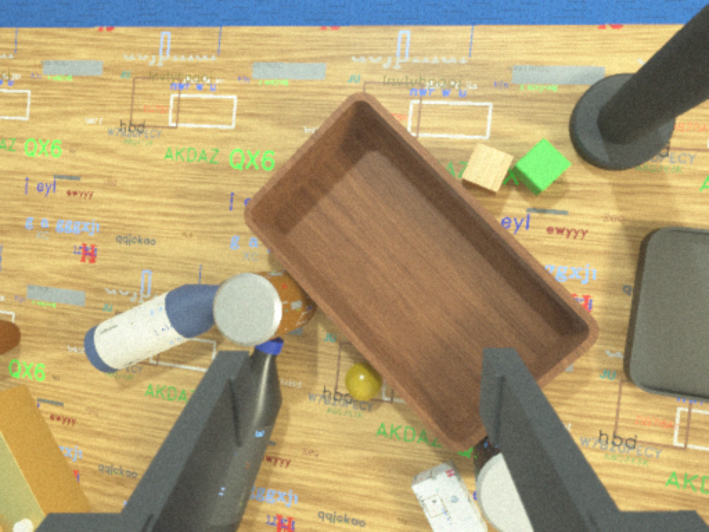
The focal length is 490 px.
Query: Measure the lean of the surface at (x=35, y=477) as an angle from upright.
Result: 0 degrees.
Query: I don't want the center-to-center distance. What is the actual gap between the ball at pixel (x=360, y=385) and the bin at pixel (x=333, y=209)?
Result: 0.013 metres.
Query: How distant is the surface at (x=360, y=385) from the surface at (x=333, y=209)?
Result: 0.189 metres.
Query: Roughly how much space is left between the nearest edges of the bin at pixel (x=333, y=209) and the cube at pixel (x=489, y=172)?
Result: 0.008 metres.
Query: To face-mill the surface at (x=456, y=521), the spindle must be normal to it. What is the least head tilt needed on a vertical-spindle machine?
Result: 0 degrees.
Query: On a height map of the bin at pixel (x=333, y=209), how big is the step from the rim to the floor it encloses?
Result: 0.063 metres.
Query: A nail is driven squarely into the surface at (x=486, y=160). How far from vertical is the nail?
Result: 0 degrees.
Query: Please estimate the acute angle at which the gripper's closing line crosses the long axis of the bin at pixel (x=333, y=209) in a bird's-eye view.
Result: 47 degrees.
